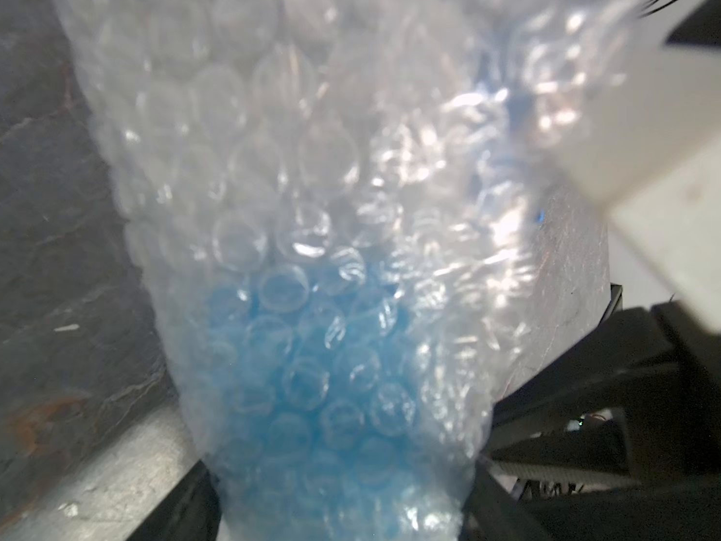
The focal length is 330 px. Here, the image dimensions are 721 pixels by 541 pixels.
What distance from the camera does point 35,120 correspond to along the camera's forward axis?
0.085 metres

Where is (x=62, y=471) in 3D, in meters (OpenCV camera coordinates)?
(-0.090, 0.057, 0.090)

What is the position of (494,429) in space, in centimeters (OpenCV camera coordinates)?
(4.7, 5.3, 11.9)

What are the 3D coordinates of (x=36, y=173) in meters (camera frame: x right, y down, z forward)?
(-0.091, -0.025, 0.085)

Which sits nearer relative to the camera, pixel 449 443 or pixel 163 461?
pixel 449 443

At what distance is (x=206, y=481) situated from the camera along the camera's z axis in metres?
0.078

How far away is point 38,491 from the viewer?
0.086m

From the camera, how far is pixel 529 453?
128 mm

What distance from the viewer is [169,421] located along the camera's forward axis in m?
0.110

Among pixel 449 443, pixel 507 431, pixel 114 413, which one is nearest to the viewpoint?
pixel 449 443

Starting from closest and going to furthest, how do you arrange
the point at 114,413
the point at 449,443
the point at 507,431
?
the point at 449,443, the point at 114,413, the point at 507,431

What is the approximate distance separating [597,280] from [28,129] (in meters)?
0.608

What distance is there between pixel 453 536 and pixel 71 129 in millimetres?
147

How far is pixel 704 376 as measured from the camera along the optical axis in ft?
0.303

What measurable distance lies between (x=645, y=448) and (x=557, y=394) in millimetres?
36

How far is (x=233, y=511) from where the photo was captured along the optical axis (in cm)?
7.3

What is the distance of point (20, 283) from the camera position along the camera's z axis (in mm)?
83

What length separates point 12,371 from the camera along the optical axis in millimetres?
82

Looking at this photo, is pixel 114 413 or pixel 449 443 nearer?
pixel 449 443

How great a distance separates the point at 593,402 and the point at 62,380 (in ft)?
0.537

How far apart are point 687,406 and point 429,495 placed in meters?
0.088
